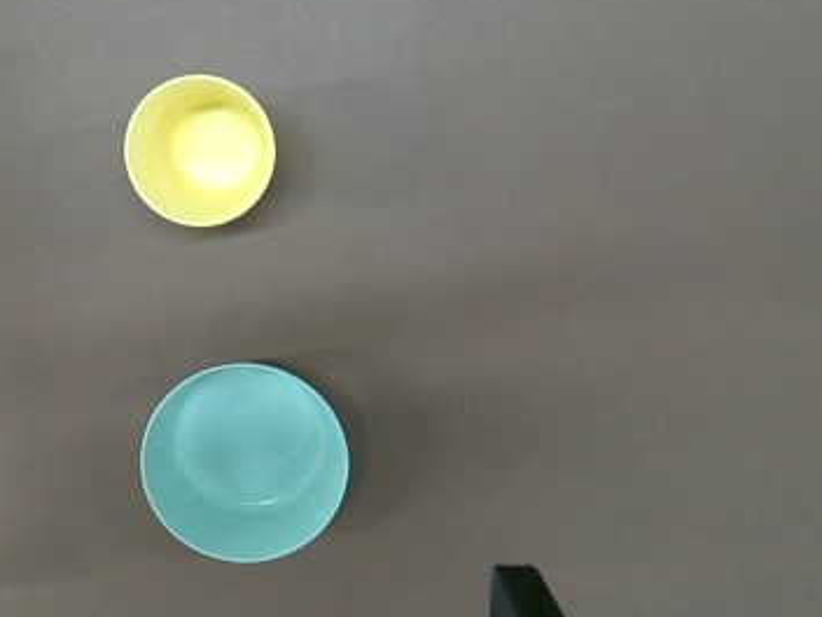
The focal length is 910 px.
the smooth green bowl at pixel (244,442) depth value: 56.4 cm.
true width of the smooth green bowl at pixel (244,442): 12.3 cm.
